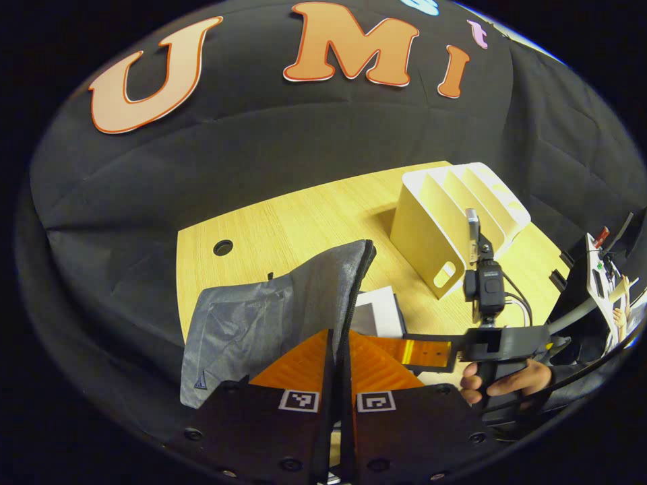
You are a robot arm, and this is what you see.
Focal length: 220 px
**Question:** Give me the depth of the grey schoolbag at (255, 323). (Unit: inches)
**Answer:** Estimated at 14.3 in.

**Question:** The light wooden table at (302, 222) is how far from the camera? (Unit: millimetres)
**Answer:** It's about 587 mm away.

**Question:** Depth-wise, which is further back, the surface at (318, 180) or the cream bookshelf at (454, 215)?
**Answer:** That's the surface at (318, 180).

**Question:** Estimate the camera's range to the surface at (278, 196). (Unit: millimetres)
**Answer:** I'd estimate 661 mm.

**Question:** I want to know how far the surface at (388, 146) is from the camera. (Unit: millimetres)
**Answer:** The surface at (388, 146) sits about 661 mm away.

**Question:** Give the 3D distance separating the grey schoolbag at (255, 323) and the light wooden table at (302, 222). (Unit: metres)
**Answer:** Just about 0.332 m.

